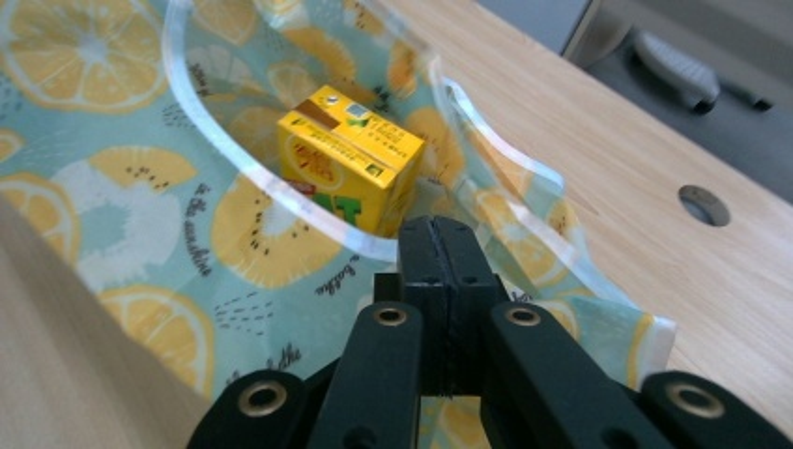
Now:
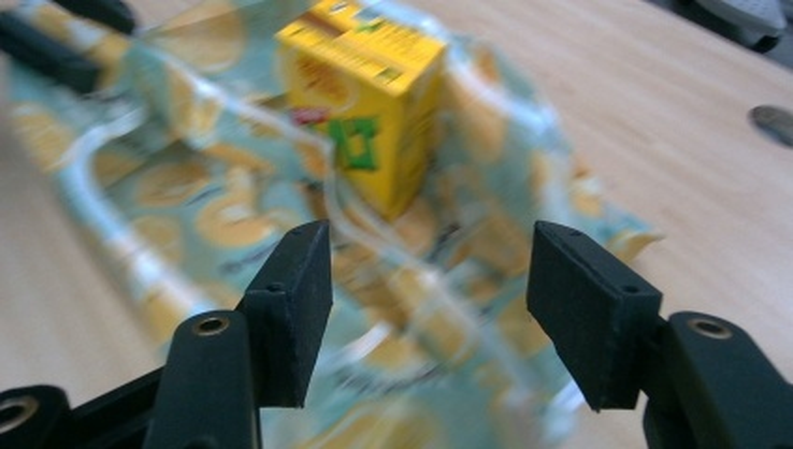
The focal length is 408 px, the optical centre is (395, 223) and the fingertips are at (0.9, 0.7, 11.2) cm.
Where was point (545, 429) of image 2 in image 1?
out of view
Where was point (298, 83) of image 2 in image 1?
[294, 161]
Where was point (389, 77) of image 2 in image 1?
[375, 172]
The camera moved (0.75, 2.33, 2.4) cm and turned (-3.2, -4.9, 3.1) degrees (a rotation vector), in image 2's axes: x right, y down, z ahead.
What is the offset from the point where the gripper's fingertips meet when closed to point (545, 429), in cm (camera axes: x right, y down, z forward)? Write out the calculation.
In image 1: out of view, so can't triangulate
Estimated depth ~ 18.3 cm
Right of the camera = (x - centre x) * depth / focal length = (545 - 395) * 18.3 / 408 = 6.7 cm
Down from the camera = (y - centre y) * depth / focal length = (429 - 223) * 18.3 / 408 = 9.2 cm
From the fingertips = (right, down, depth) - fingertips = (6.7, 9.2, 18.3) - (0.9, 0.7, 11.2) = (5.8, 8.5, 7.1) cm
Between the fingers? no
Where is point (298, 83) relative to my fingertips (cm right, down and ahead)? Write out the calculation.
In image 1: (294, 161)
Lens distortion: small
Corrected for the turn = (294, 161) rotated by (3.2, 4.9, -3.1) degrees = (326, 143)
Disparity in y = 143 - 83 = 60 px
Pixels from centre = 143 - 223 = -80 px
Depth = (focal length * move down - pixels from centre * move ahead) / disparity = (408 * 2.33 - (-80) * 2.4) / 60 = (950.64 - (-192)) / 60 = 1142.64 / 60 = 19.0 cm
Right of the camera = (x - centre x) * depth / focal length = (298 - 395) * 19.0 / 408 = -4.5 cm
Down from the camera = (y - centre y) * depth / focal length = (83 - 223) * 19.0 / 408 = -6.5 cm
From the fingertips = (right, down, depth) - fingertips = (-4.5, -6.5, 19.0) - (0.9, 0.7, 11.2) = (-5.4, -7.2, 7.8) cm
Between the fingers? no
